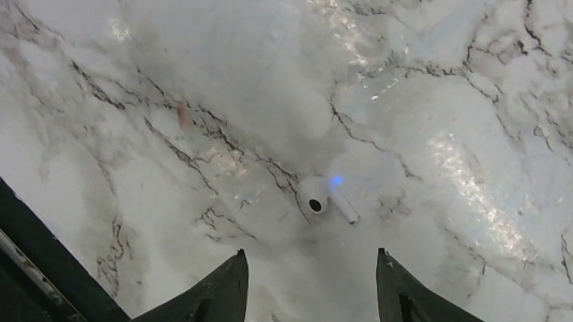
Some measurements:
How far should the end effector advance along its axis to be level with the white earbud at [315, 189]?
54 mm
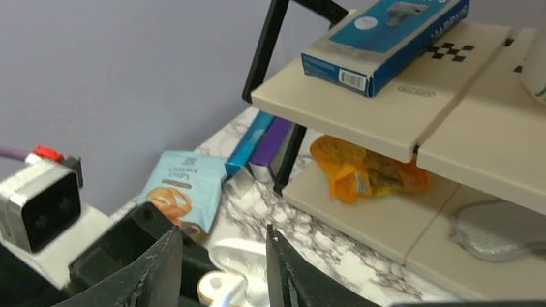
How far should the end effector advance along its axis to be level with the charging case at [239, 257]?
31 mm
